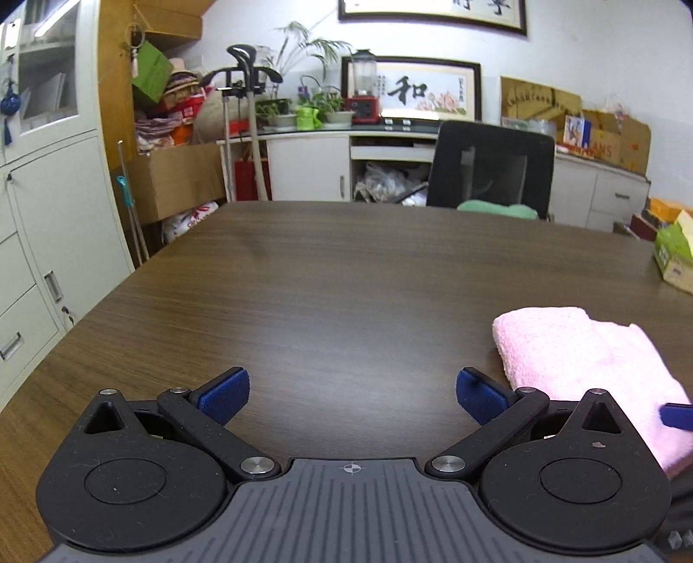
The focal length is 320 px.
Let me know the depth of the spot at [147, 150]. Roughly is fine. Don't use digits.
One hundred forty-six centimetres
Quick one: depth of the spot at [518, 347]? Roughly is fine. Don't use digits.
Twenty-one centimetres
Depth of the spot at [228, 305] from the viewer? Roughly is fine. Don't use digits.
Thirty-one centimetres
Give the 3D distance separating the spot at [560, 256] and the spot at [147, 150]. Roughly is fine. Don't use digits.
Two hundred centimetres
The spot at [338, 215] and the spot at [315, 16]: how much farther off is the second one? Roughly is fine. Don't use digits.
Ninety-seven centimetres
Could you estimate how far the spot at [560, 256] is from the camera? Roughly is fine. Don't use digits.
Forty centimetres
